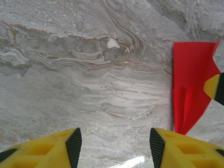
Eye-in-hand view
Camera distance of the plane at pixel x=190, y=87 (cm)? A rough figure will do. approx. 25 cm
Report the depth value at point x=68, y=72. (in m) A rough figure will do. approx. 0.19 m
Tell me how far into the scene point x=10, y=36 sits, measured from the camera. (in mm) approx. 169 mm
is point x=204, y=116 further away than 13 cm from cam yep
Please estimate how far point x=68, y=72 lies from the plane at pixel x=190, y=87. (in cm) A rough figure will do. approx. 22 cm
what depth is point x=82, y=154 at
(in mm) approx. 172 mm
